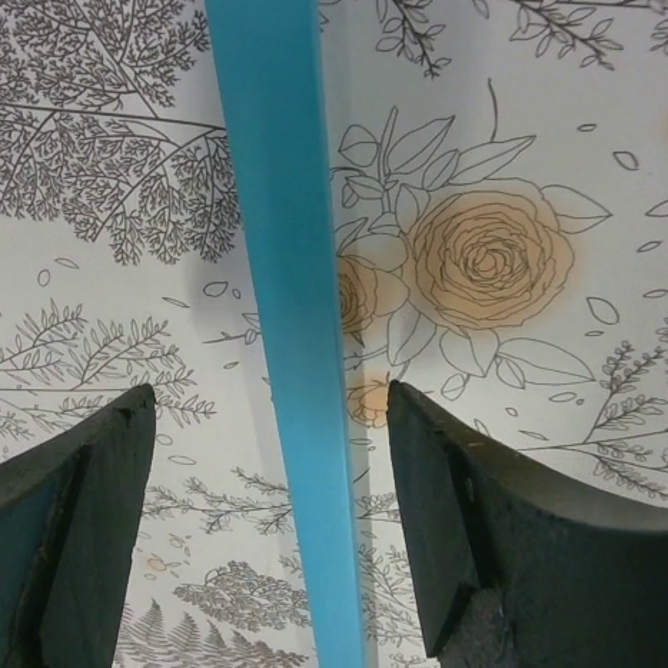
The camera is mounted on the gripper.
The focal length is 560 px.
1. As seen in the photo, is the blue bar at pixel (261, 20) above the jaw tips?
yes
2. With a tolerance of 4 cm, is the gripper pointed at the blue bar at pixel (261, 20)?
no
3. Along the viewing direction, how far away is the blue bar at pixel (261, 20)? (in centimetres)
11.0 cm
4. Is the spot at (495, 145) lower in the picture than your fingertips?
no
